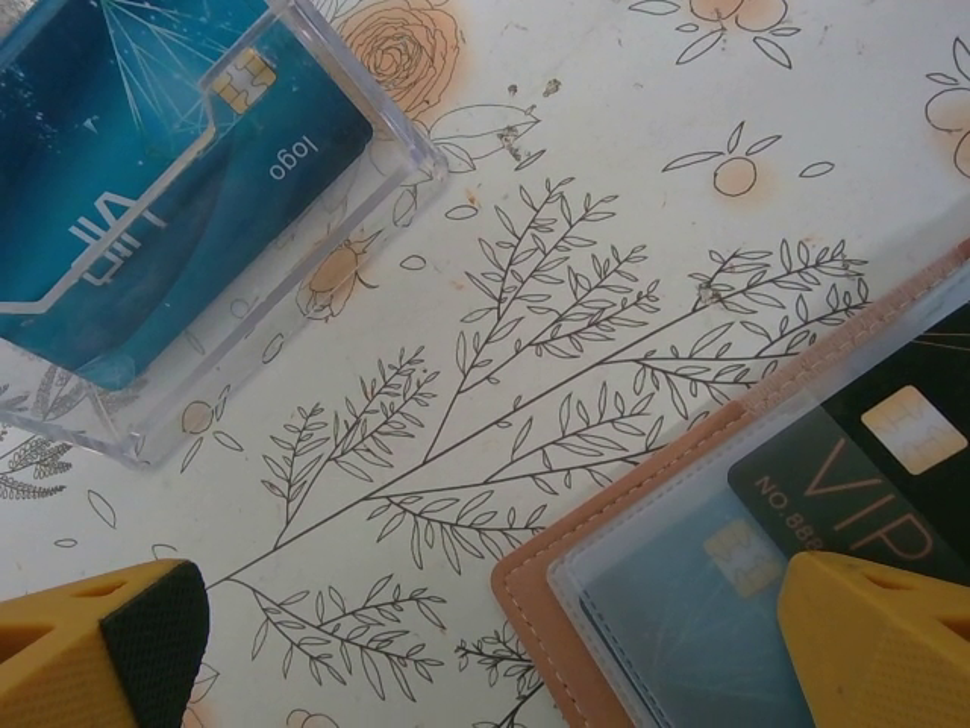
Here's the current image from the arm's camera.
If the photo were rotated 90 degrees clockwise, which would be further right: the bluish card at 682,607 or the blue card at 152,197?

the blue card

Which of the bluish card at 682,607 or the blue card at 152,197 does not have the other one to its right, from the camera's view?

the bluish card

If the blue card at 152,197 is pushed straight away from the bluish card at 682,607, which way does the blue card at 152,197 slide in the image, right or left?

left

If the picture were mirrored top-to-bottom, would the bluish card at 682,607 then sit nearer the top edge than the blue card at 152,197?

yes

